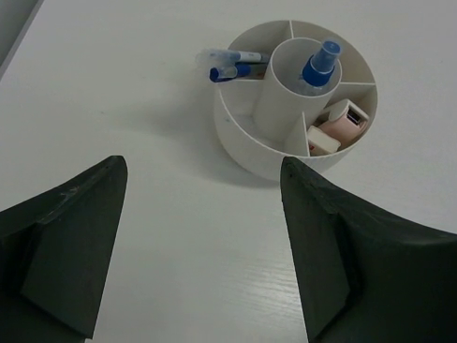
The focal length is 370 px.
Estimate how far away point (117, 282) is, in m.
0.329
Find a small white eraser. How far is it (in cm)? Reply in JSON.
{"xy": [322, 145], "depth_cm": 31.4}
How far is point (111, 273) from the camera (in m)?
0.332
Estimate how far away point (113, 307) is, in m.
0.319
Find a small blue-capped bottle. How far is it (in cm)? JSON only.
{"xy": [312, 82], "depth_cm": 29.9}
